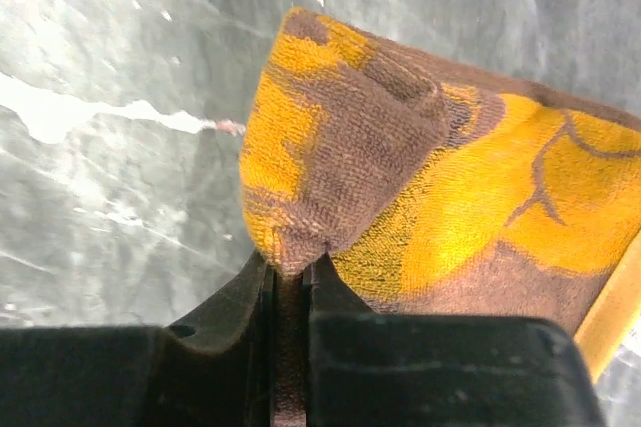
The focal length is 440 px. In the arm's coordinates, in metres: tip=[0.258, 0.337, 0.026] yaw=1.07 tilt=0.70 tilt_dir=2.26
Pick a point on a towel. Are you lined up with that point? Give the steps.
Towel: at (492, 198)
Spot straight below the gripper: (284, 237)
Error right in the image ≈ 0.079 m
Error up in the image ≈ 0.014 m
Image right, in the arm's axes = (cos(yaw), sin(yaw)) = (cos(1.07), sin(1.07)) = (0.480, 0.877)
Image up, in the arm's axes = (-sin(yaw), cos(yaw)) = (-0.877, 0.480)
Move = error right * image right + error up * image up = 0.079 * (0.480, 0.877) + 0.014 * (-0.877, 0.480) = (0.026, 0.076) m
New position = tip + move = (0.258, 0.337) + (0.026, 0.076) = (0.284, 0.413) m
Distance to move = sqrt(0.026^2 + 0.076^2) = 0.080 m
Lined up (within 0.02 m)? 0.080 >= 0.02, so no
